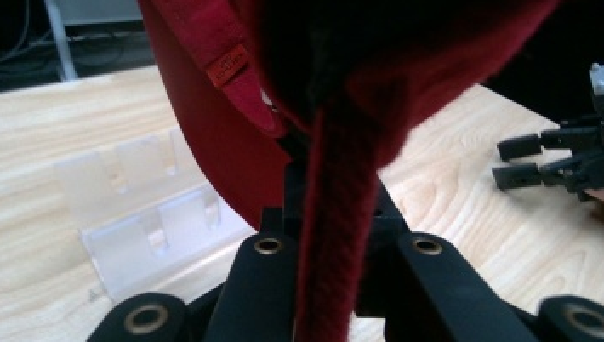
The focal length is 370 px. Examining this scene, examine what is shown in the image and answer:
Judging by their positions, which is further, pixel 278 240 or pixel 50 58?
pixel 50 58

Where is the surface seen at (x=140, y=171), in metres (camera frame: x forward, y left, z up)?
(0.259, 0.116, 0.000)

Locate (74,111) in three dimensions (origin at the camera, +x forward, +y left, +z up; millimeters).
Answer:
(361, 230, 60)

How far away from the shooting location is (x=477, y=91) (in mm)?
552

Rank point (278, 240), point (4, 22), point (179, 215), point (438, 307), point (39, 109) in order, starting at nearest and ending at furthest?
point (438, 307)
point (278, 240)
point (179, 215)
point (39, 109)
point (4, 22)

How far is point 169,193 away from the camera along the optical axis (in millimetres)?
291

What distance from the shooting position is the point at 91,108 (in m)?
0.370

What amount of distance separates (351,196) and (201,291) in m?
0.215

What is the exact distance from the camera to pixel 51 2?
49.00 inches

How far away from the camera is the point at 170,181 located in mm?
284

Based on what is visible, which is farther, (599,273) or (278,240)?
(599,273)

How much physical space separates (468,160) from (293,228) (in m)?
0.374

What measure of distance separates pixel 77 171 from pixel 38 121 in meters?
0.165

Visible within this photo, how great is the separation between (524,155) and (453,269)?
0.396m

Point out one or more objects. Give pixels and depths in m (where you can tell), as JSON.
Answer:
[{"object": "rack", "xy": [150, 218], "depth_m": 0.204}, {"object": "cloth", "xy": [371, 39]}, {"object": "small red tag", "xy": [227, 65]}]

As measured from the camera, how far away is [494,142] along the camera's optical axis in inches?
17.68

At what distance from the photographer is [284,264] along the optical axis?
7.0cm

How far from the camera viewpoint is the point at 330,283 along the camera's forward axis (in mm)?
61
